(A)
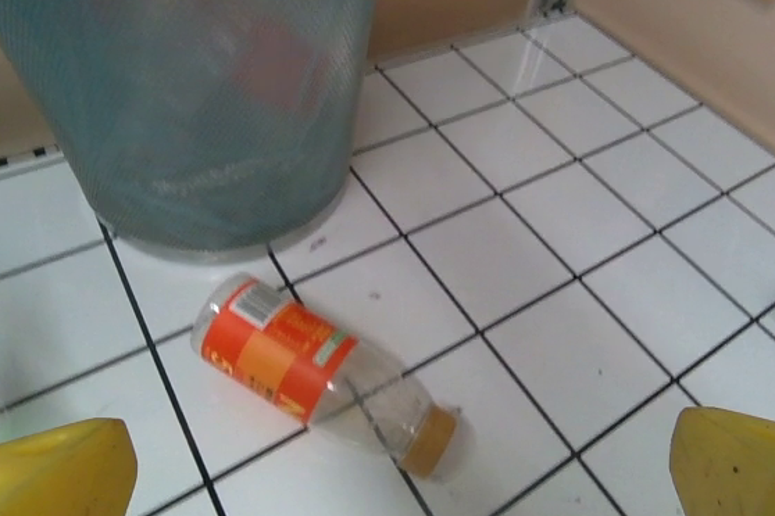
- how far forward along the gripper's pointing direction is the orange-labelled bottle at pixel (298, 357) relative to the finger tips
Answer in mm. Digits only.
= 173
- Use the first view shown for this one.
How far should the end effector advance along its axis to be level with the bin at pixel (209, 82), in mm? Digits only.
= 213
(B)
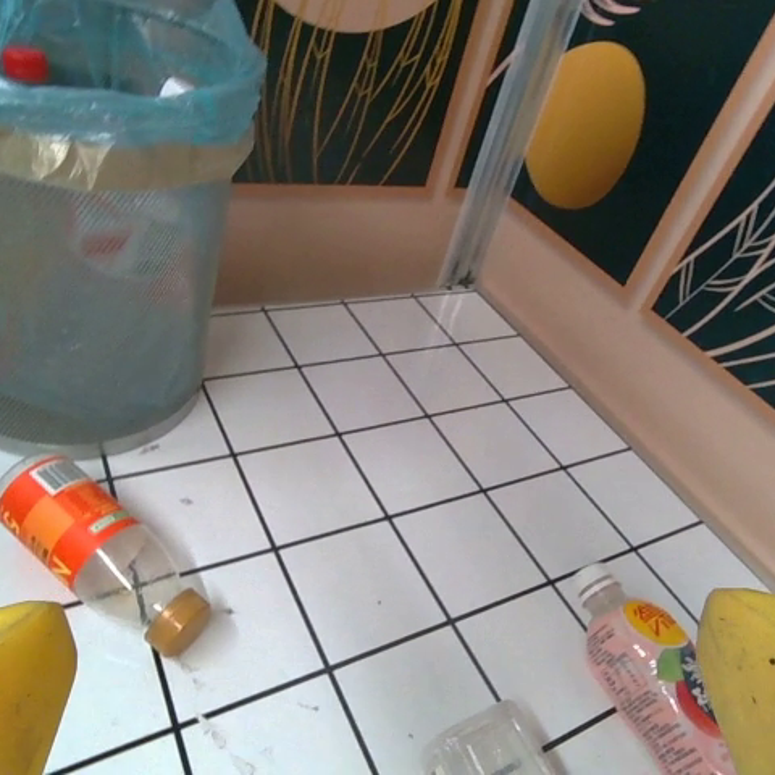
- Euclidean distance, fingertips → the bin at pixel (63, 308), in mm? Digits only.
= 389
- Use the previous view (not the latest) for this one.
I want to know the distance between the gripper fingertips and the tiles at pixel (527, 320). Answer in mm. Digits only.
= 327
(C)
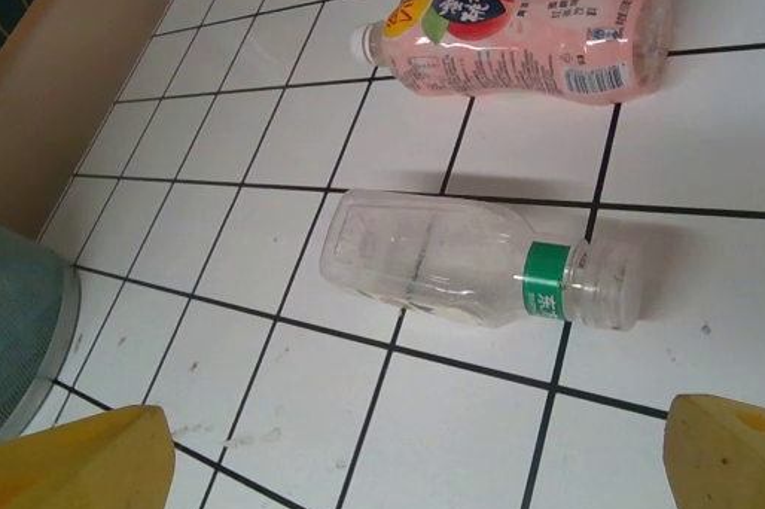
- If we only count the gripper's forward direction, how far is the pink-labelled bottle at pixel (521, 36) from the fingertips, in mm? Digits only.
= 272
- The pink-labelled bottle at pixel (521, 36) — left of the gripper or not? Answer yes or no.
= No.
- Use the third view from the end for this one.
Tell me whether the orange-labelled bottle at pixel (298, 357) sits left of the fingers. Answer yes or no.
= Yes.
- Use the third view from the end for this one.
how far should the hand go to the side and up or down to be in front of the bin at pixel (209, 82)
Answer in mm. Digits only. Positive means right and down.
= (-92, -21)
